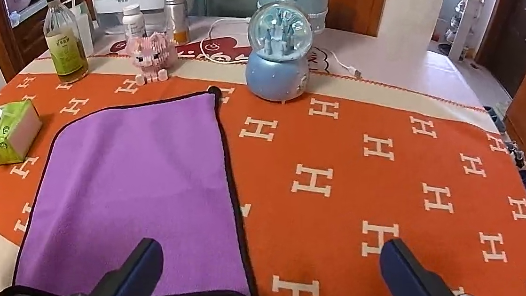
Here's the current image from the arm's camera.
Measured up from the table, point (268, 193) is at 0.0 cm.
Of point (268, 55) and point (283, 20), point (283, 20) is higher.
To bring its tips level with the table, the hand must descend 15.3 cm.
